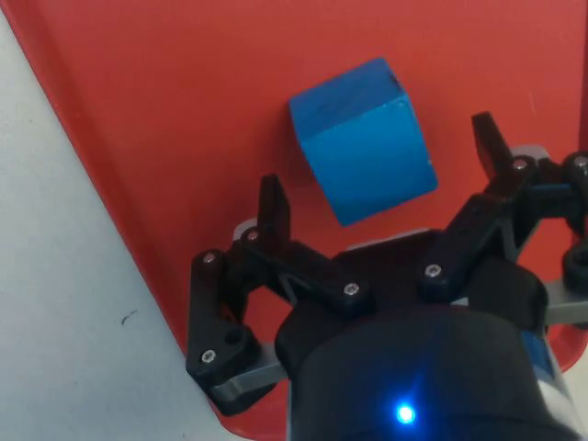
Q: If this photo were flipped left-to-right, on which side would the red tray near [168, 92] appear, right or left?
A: right
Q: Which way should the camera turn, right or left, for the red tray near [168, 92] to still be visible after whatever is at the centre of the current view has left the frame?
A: left
